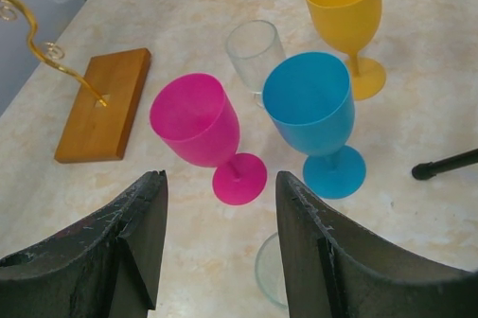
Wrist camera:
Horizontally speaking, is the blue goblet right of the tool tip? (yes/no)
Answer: yes
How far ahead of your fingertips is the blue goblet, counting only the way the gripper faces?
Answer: approx. 21.0 cm
